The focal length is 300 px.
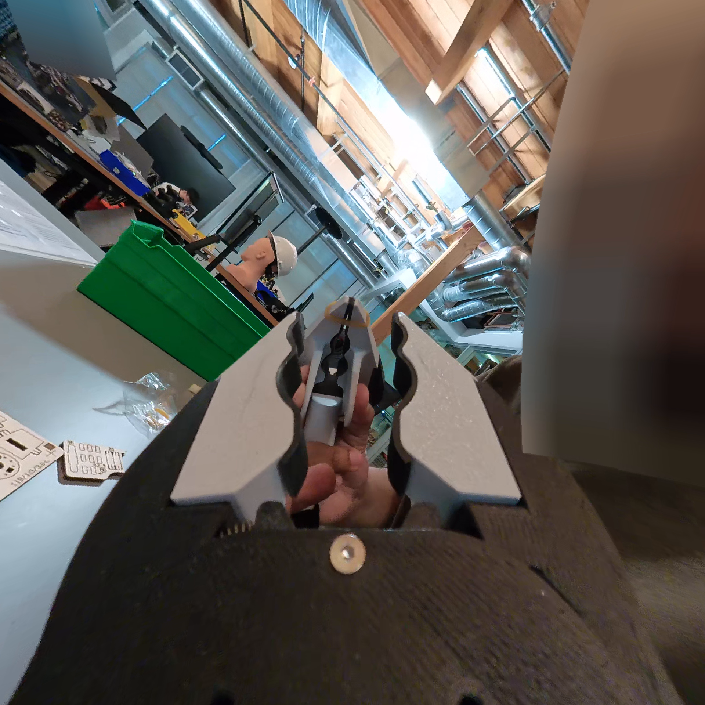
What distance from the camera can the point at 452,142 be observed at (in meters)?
2.41

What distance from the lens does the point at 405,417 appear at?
0.268 feet

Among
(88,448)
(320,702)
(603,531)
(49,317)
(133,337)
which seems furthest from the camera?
(133,337)

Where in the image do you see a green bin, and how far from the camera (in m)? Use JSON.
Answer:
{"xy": [163, 301], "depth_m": 0.371}

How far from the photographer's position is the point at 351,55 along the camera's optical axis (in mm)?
2258

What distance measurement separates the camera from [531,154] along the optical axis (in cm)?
265.2

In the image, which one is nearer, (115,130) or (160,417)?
(160,417)

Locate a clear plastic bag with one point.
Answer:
[152, 400]

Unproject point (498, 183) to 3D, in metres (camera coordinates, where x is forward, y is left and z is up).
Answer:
(3.046, -1.503, 1.741)

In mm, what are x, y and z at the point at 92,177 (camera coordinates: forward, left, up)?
(2061, 1810, 1219)

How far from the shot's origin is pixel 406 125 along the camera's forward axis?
2.40m

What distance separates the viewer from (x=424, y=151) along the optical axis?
244.9cm

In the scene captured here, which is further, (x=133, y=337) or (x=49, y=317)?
(x=133, y=337)

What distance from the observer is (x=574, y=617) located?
1.71 inches

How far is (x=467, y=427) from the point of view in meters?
0.08

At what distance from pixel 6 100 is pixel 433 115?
2634mm

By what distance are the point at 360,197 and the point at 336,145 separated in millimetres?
778

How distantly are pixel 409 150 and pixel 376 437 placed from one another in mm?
3631

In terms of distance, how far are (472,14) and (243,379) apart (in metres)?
2.96
